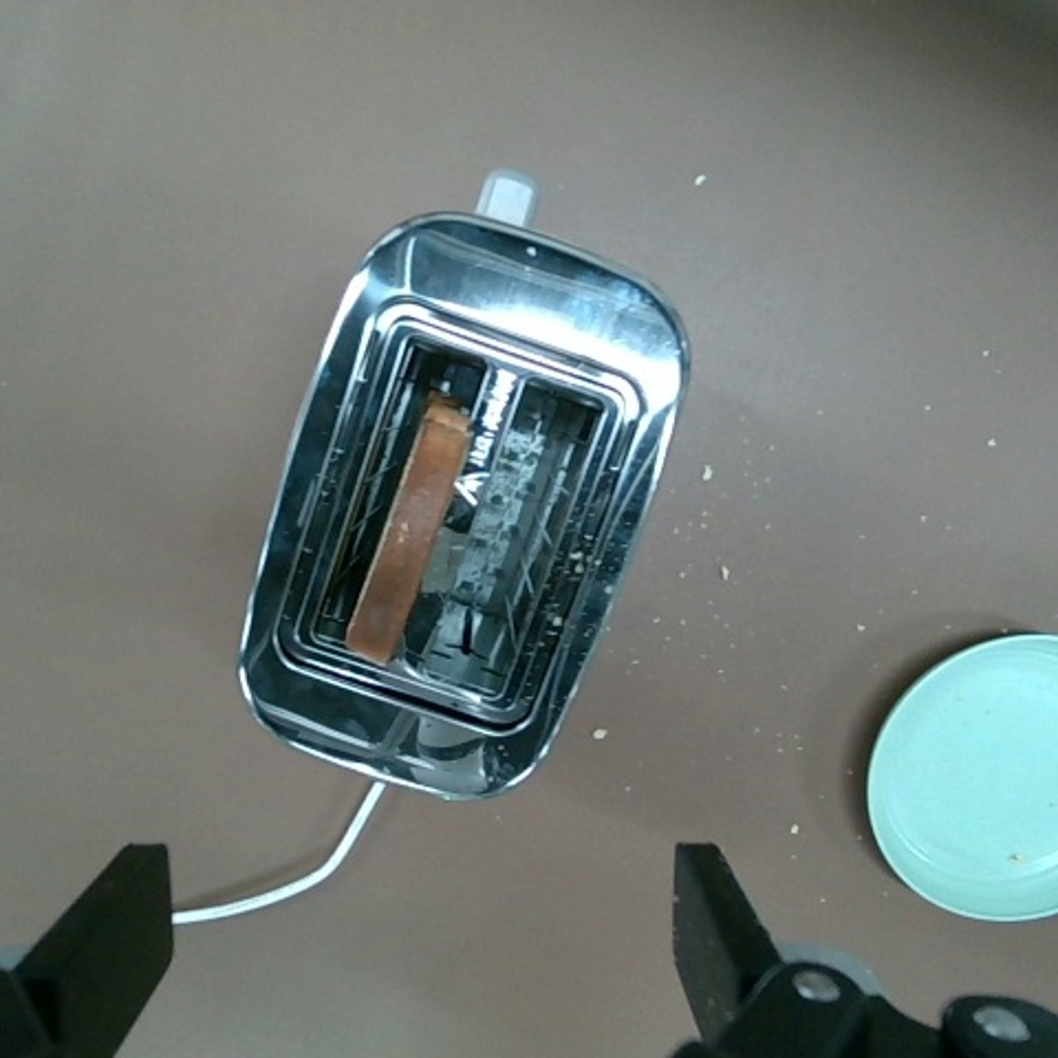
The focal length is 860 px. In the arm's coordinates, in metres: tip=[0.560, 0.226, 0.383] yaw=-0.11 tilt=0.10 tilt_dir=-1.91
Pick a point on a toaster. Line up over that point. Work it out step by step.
Toaster: pixel (472, 552)
Where the gripper would land: (467, 585)
Error right in the image ≈ 0.003 m
Error up in the image ≈ 0.014 m
Image right, in the arm's axes = (cos(yaw), sin(yaw)) = (cos(-0.11), sin(-0.11)) = (0.994, -0.110)
Image up, in the arm's axes = (-sin(yaw), cos(yaw)) = (0.110, 0.994)
Move = error right · image right + error up · image up = 0.003 · (0.994, -0.110) + 0.014 · (0.110, 0.994) = (0.005, 0.014) m
Target = tip + move = (0.560, 0.226) + (0.005, 0.014) = (0.565, 0.240) m
Distance to move = √(0.005² + 0.014²) = 0.015 m
Already lined up (within 0.02 m)? 0.015 < 0.02, so yes
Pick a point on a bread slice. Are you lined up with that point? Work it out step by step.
Bread slice: pixel (406, 530)
Where the gripper would land: (467, 585)
Error right in the image ≈ -0.019 m
Error up in the image ≈ 0.036 m
Image right, in the arm's axes = (cos(yaw), sin(yaw)) = (cos(-0.11), sin(-0.11)) = (0.994, -0.110)
Image up, in the arm's axes = (-sin(yaw), cos(yaw)) = (0.110, 0.994)
Move = error right · image right + error up · image up = -0.019 · (0.994, -0.110) + 0.036 · (0.110, 0.994) = (-0.015, 0.038) m
Target = tip + move = (0.560, 0.226) + (-0.015, 0.038) = (0.545, 0.264) m
Distance to move = √((-0.015)² + 0.038²) = 0.041 m
Lined up (within 0.02 m)? 0.041 ≥ 0.02, so no
